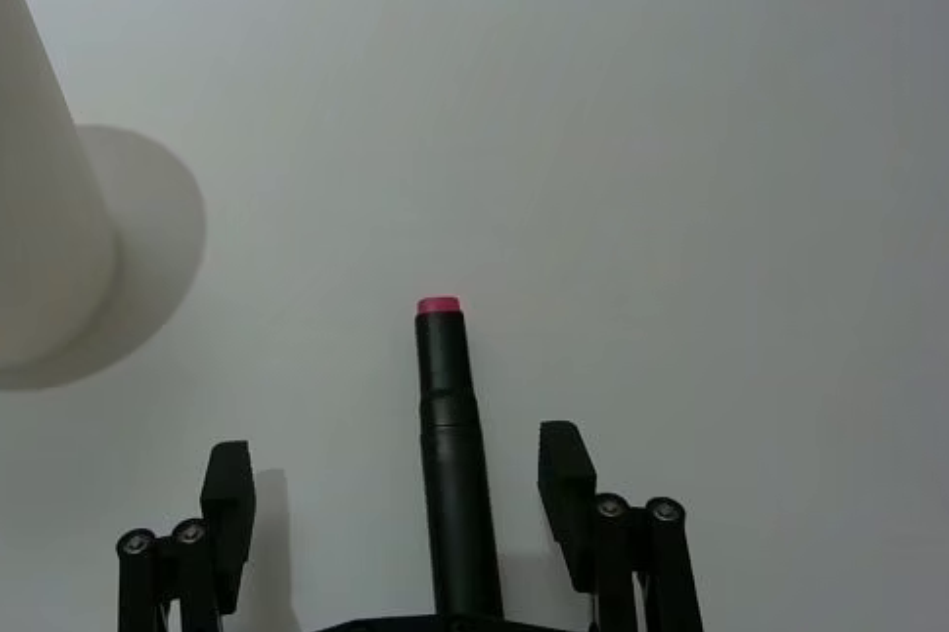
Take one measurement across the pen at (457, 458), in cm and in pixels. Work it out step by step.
Physical size ~ 1.5 cm
Opposite edges: (423, 462), (484, 455)
Size in the image = sqrt((484 - 423)**2 + (462 - 455)**2) = 61 px
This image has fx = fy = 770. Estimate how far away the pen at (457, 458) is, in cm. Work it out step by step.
Distance from the camera = focal length * physical size / size in the image = 770 * 1.5 / 61 = 18.9 cm
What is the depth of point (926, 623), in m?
0.183
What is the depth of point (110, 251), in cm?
23.0
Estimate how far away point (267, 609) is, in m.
0.192
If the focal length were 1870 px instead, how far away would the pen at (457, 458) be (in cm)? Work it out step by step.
Distance from the camera = focal length * physical size / size in the image = 1870 * 1.5 / 61 = 46.0 cm
